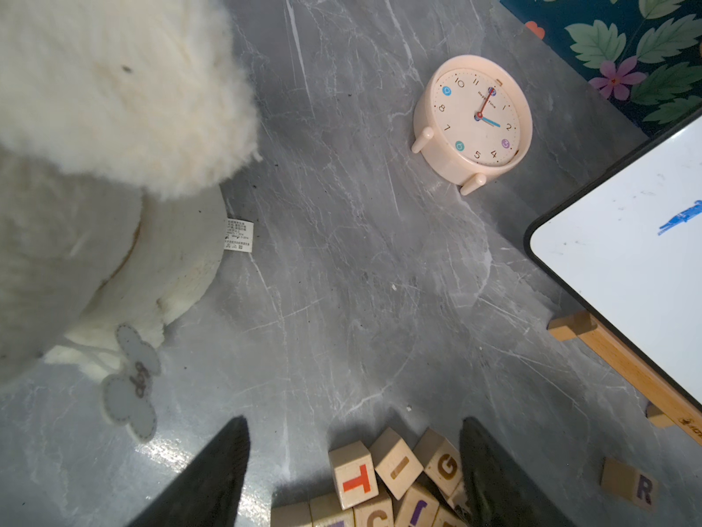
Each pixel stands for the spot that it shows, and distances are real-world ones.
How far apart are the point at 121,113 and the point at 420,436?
0.288 metres

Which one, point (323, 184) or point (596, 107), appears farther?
point (596, 107)

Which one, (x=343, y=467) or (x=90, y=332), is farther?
(x=343, y=467)

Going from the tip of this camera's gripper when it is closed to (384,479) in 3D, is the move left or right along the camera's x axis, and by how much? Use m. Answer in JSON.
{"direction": "right", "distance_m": 0.023}

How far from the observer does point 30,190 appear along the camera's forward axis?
0.245 feet

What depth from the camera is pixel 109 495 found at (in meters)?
0.207

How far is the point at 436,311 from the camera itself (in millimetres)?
290

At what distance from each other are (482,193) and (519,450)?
0.251m

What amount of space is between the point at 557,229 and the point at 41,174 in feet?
0.981

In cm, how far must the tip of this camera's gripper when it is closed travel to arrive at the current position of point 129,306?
13.1

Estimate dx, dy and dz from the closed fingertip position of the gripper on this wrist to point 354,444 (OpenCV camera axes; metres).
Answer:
(0.000, 0.091, 0.150)

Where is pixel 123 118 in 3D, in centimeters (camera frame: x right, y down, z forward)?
(-5.2, -3.1, 6.9)

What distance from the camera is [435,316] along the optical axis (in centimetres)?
28.9

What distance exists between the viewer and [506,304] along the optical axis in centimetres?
31.0

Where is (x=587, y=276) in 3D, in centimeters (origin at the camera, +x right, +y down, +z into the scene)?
(20.8, 1.1, 25.2)

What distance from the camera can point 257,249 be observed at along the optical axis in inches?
10.27

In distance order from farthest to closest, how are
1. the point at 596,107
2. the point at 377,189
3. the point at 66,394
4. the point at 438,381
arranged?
the point at 596,107
the point at 377,189
the point at 438,381
the point at 66,394

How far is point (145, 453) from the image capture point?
0.709ft

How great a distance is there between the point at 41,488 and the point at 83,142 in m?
0.256

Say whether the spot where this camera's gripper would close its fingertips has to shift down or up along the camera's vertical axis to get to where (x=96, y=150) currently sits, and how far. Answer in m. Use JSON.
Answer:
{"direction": "up", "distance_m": 0.075}

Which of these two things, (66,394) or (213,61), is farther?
(66,394)

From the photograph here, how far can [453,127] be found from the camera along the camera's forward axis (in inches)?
11.75

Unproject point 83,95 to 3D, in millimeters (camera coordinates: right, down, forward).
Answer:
(-57, -34, 65)

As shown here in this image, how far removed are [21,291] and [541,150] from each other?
17.83 inches

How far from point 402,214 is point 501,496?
0.250m

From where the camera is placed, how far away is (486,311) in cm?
30.3

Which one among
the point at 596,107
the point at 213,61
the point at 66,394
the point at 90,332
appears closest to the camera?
the point at 213,61
